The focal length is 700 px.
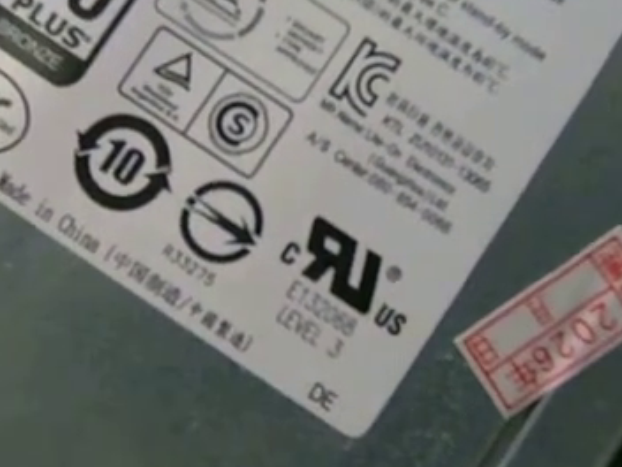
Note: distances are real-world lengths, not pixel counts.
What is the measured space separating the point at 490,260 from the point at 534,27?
0.058 ft

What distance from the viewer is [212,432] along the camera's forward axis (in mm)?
49

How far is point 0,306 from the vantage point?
0.156ft

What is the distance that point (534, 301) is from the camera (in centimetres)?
5.3

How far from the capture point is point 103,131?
0.161 ft

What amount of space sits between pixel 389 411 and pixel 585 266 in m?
0.018

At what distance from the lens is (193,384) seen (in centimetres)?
4.9

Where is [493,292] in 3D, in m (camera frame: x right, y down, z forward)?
(0.013, 0.004, 0.053)

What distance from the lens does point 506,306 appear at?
5.3cm

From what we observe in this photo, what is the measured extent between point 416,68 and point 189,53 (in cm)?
1.7

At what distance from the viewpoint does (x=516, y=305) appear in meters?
0.053

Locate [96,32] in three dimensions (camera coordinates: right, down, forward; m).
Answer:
(-0.016, -0.015, 0.049)

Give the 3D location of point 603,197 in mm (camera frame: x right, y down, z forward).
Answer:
(21, -3, 55)

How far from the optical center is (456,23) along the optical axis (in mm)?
54

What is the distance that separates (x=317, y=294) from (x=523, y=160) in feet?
0.060

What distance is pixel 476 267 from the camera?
5.3 cm
